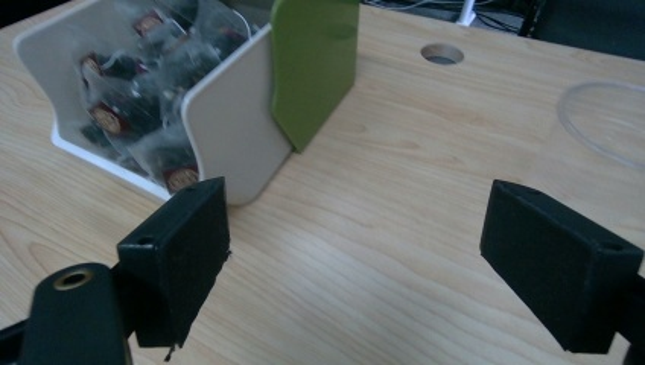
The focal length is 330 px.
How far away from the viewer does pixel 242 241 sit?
232 mm

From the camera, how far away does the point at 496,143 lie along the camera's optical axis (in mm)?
289

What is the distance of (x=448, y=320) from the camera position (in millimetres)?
195

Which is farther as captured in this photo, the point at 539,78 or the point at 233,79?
the point at 539,78

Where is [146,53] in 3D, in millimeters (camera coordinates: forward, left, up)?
(216, 115, 84)

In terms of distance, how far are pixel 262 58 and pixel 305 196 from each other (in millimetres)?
107

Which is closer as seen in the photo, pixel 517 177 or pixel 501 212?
pixel 501 212

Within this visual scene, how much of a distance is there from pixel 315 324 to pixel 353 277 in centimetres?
3.8

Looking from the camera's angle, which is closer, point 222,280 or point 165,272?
point 165,272

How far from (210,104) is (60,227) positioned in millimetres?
173

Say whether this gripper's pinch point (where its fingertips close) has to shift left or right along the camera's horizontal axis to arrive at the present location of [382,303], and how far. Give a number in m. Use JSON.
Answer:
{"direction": "right", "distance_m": 0.028}

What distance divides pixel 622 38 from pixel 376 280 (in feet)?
2.917

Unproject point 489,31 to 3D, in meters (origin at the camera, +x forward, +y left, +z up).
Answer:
(0.422, -0.215, 0.194)

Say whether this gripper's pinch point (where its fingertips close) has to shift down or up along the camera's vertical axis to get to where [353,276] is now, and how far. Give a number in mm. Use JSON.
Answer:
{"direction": "down", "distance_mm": 54}

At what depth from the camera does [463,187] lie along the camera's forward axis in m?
0.258

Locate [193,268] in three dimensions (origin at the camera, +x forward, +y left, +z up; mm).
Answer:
(75, 29, -20)

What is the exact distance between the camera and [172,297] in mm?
66

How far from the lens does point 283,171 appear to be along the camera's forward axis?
0.273 meters

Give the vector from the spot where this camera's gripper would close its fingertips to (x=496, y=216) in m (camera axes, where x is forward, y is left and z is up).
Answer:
(-0.023, -0.039, -0.003)

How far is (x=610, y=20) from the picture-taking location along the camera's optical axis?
775mm

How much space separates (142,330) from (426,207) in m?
0.213

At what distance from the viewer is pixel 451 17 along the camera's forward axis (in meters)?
1.729

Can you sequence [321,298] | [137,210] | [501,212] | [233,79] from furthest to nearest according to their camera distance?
1. [137,210]
2. [321,298]
3. [233,79]
4. [501,212]

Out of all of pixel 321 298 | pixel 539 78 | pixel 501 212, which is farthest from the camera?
pixel 539 78

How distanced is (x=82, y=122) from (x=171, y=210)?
0.210 metres

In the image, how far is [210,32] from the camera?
0.203 meters

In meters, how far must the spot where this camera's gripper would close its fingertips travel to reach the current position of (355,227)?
0.128
